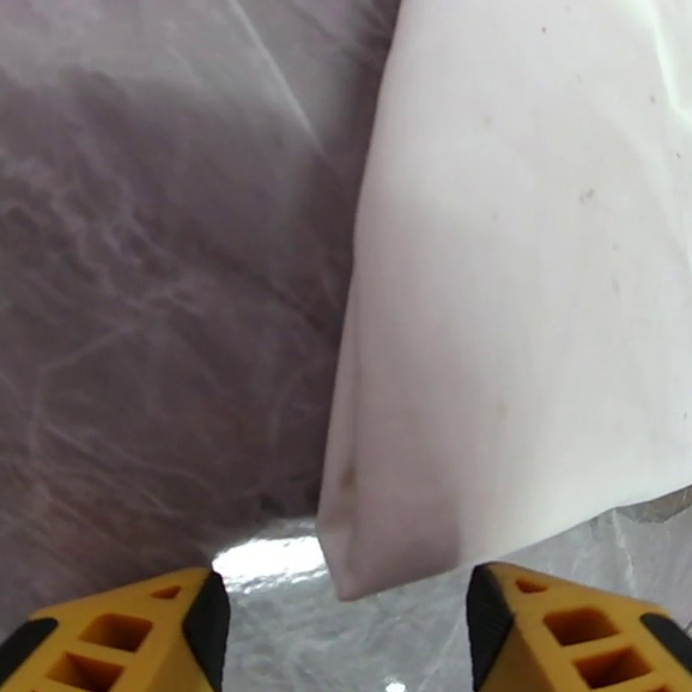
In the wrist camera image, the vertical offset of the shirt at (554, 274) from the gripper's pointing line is 1.9 inches up.
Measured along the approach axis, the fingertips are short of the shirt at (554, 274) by 1.7 inches.
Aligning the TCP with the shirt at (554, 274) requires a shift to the right.
